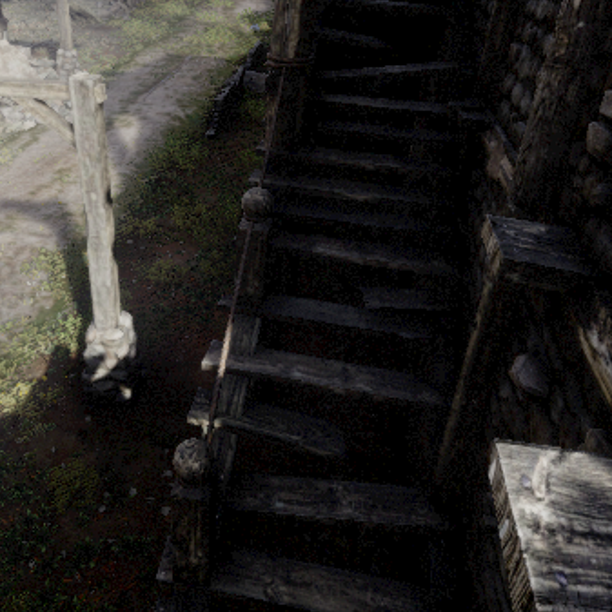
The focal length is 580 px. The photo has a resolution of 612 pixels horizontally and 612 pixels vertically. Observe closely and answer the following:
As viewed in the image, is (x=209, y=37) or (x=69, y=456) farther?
(x=209, y=37)

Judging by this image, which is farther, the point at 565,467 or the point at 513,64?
the point at 513,64

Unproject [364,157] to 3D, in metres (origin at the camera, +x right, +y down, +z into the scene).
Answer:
(0.65, -1.69, 6.29)

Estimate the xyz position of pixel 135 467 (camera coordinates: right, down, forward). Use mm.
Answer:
(-2280, 2067, 8277)

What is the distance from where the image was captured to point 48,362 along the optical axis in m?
9.64

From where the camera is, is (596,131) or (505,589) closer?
(596,131)

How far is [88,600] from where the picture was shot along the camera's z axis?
694 cm

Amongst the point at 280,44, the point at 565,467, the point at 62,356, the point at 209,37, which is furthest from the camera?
the point at 209,37

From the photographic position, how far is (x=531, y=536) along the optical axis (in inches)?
63.5

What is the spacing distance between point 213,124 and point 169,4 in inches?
653

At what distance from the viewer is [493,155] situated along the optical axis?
459 centimetres

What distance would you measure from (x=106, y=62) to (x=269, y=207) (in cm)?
2042

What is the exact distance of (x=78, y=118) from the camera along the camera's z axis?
6.66 m

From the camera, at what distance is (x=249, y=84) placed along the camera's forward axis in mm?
20533

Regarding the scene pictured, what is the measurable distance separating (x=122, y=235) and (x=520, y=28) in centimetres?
1000

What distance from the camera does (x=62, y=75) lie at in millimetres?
19338

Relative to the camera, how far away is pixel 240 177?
1526 cm

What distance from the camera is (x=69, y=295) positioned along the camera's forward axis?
11013 millimetres

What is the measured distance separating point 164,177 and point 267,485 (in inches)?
441

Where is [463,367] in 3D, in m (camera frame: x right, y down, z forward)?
(1.18, 0.42, 4.49)

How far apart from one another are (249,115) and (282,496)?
15570mm

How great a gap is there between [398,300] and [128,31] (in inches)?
953

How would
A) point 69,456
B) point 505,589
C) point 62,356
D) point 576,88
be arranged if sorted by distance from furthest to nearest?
point 62,356 → point 69,456 → point 505,589 → point 576,88
